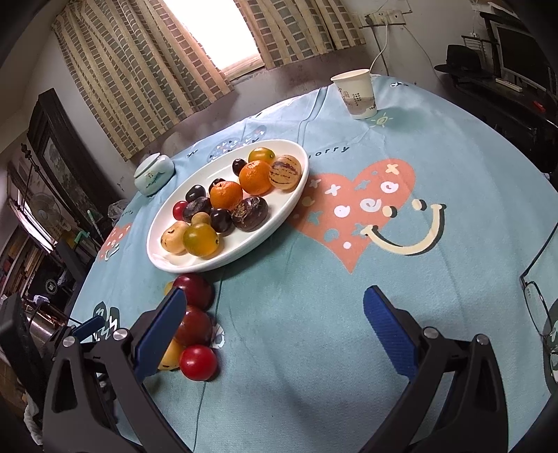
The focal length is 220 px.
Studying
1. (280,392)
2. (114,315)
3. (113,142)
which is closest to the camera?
(280,392)

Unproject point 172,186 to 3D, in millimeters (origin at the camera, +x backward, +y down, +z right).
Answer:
(-498, -106, -265)

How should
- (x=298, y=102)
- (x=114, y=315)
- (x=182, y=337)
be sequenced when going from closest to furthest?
(x=182, y=337), (x=114, y=315), (x=298, y=102)

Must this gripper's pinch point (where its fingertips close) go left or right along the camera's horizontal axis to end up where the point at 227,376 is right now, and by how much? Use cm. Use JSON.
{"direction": "left", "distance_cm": 4.0}

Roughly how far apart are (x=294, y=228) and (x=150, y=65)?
1149 mm

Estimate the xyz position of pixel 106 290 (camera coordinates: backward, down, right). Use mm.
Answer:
(-313, 125, -337)

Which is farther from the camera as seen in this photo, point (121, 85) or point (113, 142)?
point (113, 142)

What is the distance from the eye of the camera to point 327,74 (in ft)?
2.738

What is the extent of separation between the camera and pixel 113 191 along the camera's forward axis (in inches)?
53.84

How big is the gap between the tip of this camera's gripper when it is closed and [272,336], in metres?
0.052

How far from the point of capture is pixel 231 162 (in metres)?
0.365

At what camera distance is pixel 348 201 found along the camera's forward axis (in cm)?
20.9

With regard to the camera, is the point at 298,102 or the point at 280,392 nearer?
the point at 280,392

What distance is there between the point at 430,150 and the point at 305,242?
187 mm

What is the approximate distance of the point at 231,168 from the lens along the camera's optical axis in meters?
0.361

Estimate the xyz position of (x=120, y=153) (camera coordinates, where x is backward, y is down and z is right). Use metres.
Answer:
(-1.079, -0.494, -1.031)

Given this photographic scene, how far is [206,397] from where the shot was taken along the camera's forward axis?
130 millimetres

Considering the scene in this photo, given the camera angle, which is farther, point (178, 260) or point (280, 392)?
point (178, 260)

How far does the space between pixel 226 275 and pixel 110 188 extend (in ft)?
5.775

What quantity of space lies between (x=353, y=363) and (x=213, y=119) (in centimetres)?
122.7

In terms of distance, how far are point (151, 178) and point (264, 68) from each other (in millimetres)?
778

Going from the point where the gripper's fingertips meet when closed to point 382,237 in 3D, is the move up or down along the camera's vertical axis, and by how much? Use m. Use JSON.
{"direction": "up", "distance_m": 0.029}

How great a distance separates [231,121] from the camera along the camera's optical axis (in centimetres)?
105.4

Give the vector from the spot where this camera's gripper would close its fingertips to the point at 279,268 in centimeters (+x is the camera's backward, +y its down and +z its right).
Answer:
(-6.4, 0.1, 0.2)

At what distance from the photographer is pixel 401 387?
8.5 centimetres

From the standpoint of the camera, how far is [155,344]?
0.069 m

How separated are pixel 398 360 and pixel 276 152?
0.308 m
